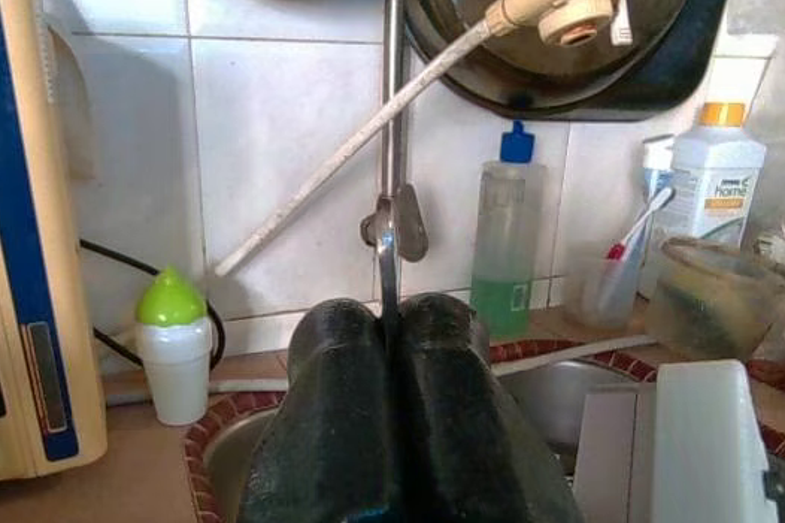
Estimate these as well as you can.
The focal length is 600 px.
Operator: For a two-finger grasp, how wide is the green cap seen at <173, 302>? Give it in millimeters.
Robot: 37
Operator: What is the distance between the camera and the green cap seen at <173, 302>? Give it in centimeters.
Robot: 41.6
